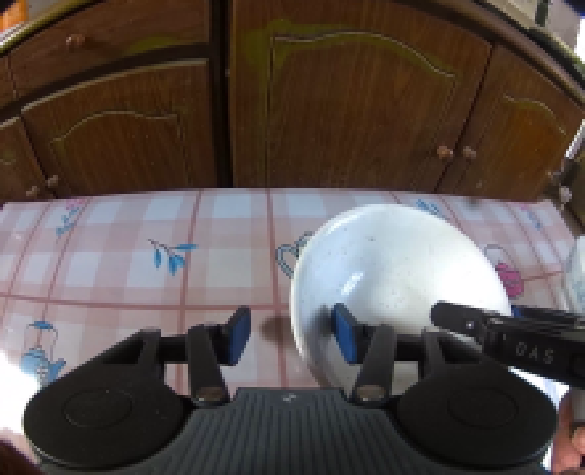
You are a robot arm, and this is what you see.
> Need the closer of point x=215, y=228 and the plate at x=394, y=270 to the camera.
plate at x=394, y=270
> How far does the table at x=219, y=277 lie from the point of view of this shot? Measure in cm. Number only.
19.9
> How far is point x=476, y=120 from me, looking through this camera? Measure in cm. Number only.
34.6
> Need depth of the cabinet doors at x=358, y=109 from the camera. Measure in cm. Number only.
34.8
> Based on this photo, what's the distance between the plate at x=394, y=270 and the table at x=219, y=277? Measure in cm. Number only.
13.1
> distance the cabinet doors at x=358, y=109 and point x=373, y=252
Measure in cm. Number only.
26.0
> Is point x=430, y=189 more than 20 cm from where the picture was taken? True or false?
true
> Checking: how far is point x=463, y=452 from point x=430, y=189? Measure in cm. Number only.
51.6
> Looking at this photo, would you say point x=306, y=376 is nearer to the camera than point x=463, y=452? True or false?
false
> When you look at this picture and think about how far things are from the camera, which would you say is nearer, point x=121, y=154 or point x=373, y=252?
point x=373, y=252
